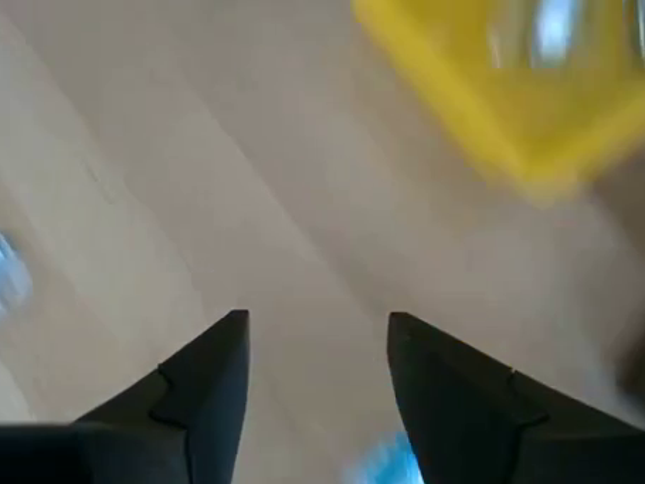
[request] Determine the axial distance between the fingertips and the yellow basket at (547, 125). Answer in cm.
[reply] The yellow basket at (547, 125): 8.2 cm.
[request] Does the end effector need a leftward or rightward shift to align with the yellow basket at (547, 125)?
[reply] Confirmed: right.
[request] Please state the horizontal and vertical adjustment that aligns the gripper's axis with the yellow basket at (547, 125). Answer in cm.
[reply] Shift 9.0 cm right and 4.0 cm up.
